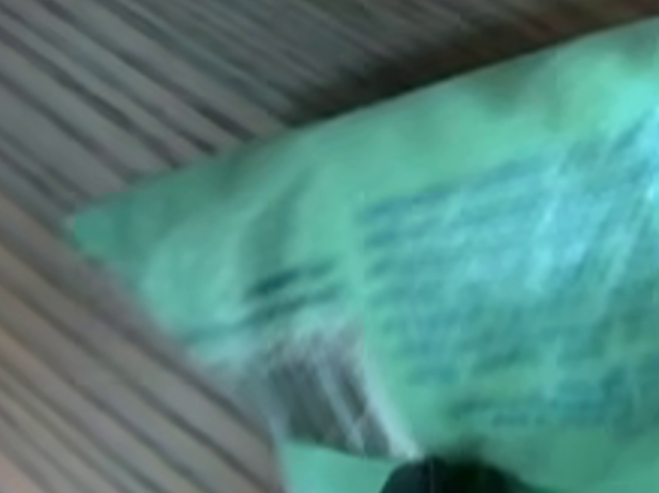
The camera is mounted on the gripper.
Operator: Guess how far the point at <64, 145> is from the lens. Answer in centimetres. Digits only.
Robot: 15.1
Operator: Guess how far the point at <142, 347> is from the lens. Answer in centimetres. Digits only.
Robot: 15.7
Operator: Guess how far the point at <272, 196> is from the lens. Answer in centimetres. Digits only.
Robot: 12.1
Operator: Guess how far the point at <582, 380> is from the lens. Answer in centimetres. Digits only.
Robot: 10.0
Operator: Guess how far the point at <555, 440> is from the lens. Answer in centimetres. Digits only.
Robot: 10.1
